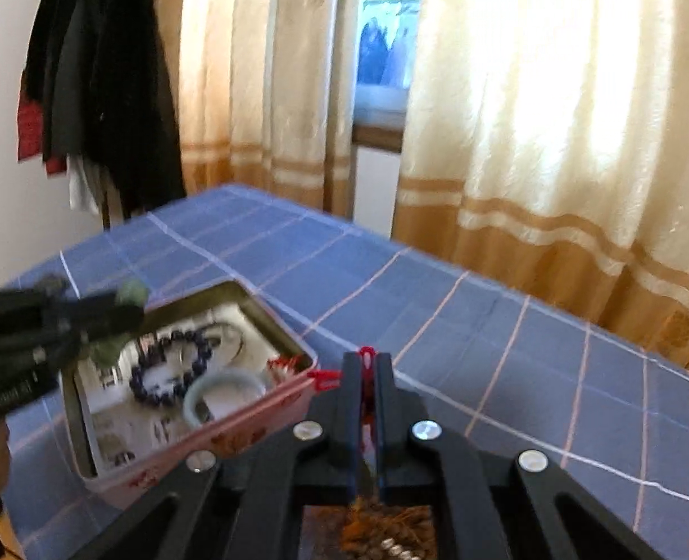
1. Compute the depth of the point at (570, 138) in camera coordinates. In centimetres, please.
~50.1 centimeters
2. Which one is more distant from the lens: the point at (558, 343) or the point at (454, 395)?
the point at (558, 343)
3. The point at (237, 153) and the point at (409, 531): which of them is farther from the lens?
the point at (237, 153)
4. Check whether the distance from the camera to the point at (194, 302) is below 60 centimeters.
yes
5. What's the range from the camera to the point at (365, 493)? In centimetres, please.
~18.5 centimeters
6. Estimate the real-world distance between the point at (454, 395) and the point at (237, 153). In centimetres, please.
~99.5 centimeters
